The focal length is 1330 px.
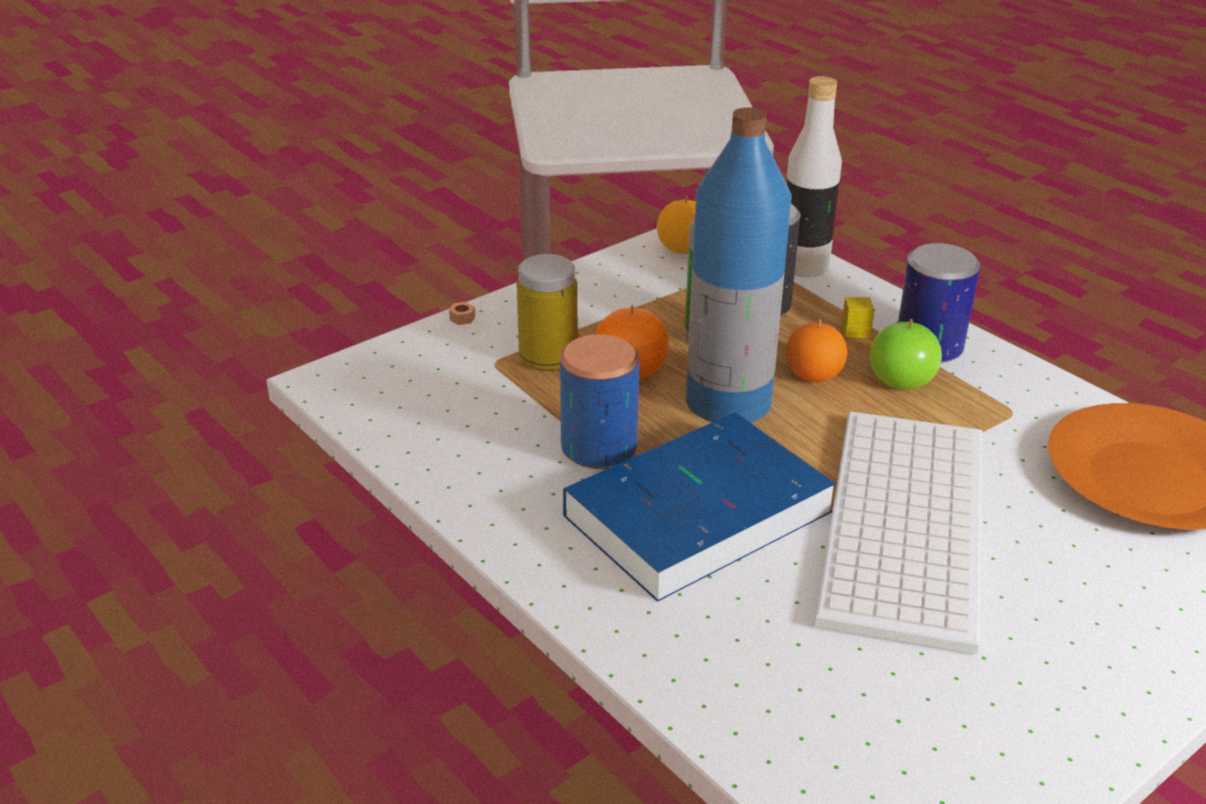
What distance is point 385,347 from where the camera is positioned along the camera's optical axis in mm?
1447

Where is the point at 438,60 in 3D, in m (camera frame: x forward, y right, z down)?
(3.918, -0.483, -1.003)

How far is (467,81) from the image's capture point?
3786 millimetres

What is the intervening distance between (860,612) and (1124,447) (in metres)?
0.39

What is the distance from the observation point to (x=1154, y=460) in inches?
50.48

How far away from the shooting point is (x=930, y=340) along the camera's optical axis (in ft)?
4.44

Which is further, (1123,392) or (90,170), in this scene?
(90,170)

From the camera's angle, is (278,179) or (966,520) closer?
(966,520)

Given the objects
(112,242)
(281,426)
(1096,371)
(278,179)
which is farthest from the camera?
(278,179)

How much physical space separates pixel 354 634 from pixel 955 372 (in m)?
1.00

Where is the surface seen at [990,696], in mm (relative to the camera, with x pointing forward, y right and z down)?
(1038, 302, 229)

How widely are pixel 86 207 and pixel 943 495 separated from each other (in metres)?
2.50

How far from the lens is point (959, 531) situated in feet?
3.85

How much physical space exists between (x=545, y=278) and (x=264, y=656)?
2.903ft

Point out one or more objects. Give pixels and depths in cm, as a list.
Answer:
- nut (462, 313): 148.0 cm
- plate (1135, 461): 128.1 cm

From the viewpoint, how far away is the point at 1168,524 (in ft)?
3.87

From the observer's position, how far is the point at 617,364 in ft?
4.00

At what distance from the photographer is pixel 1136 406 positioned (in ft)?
4.36
